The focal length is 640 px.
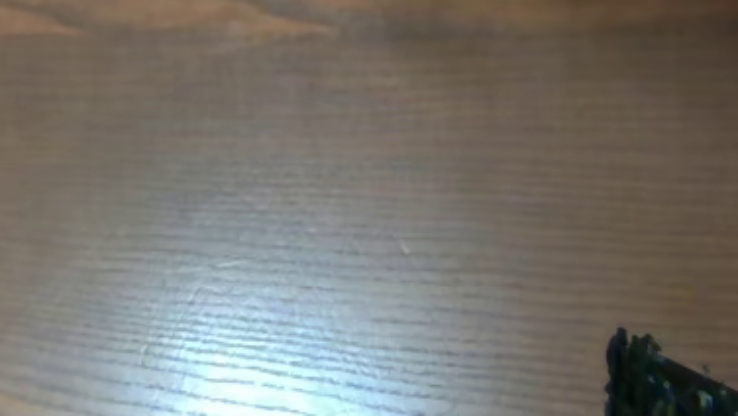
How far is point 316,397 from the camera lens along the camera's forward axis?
0.853ft

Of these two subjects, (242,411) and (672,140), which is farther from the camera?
(242,411)

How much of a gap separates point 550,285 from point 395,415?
0.078 meters

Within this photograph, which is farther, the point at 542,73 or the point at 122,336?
the point at 122,336

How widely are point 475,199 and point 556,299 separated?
0.047m

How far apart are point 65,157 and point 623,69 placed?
217 millimetres

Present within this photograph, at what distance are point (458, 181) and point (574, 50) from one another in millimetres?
61

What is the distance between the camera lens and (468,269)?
0.250 metres

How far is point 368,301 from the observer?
0.254 meters

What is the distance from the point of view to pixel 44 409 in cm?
26.7

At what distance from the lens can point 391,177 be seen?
9.72 inches

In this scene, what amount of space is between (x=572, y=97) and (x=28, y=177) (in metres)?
0.219

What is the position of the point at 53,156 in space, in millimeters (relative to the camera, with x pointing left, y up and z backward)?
(133, 22, -252)

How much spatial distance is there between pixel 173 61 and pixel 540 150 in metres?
0.144

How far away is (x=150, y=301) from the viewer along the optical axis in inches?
10.16

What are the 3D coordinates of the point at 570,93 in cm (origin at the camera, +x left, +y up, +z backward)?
(-7.0, 4.1, -24.0)

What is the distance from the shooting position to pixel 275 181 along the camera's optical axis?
249mm

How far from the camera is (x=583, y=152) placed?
24.3cm

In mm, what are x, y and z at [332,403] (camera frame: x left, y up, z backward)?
(15, -79, -260)

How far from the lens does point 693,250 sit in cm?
24.5
